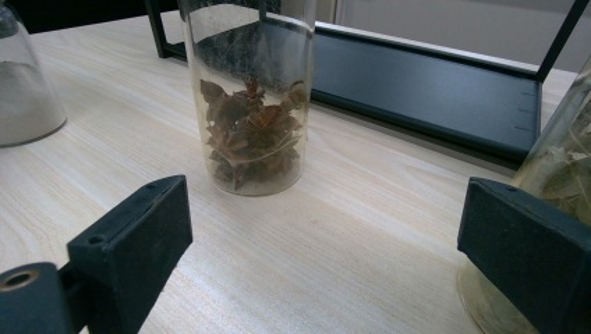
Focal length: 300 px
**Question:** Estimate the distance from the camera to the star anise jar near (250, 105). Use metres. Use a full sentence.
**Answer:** The distance from the camera to the star anise jar near (250, 105) comes out to 0.151 metres.

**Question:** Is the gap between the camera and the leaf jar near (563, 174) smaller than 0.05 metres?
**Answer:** No.

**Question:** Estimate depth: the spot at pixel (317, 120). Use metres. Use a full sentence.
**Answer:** The estimated depth of the spot at pixel (317, 120) from the camera is 0.260 metres.

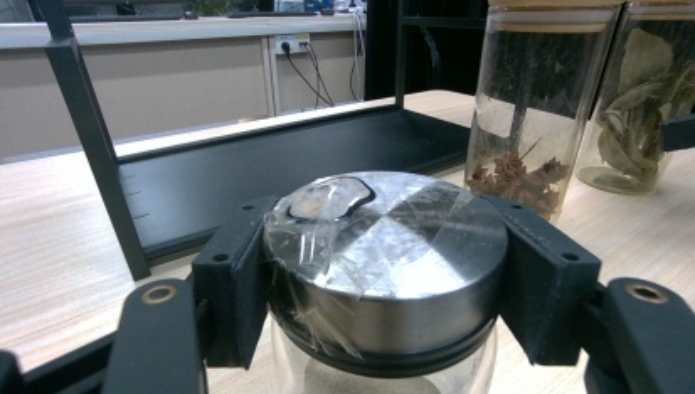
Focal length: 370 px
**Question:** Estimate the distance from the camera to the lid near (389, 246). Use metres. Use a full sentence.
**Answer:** The distance from the camera to the lid near (389, 246) comes out to 0.064 metres.

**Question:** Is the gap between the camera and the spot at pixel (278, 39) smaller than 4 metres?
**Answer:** Yes.

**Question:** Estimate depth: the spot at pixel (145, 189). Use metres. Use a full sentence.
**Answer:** The estimated depth of the spot at pixel (145, 189) from the camera is 0.320 metres.

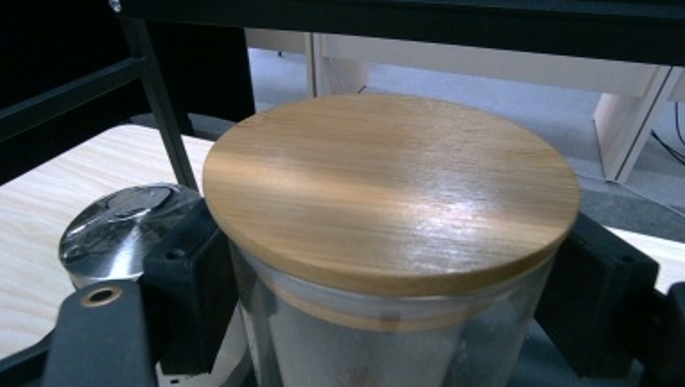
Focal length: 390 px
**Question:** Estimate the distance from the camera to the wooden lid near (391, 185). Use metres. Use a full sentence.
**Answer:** The distance from the camera to the wooden lid near (391, 185) comes out to 0.062 metres.

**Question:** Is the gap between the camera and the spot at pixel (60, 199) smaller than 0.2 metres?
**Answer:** No.

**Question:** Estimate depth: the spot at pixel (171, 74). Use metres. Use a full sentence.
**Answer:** The estimated depth of the spot at pixel (171, 74) from the camera is 1.387 metres.

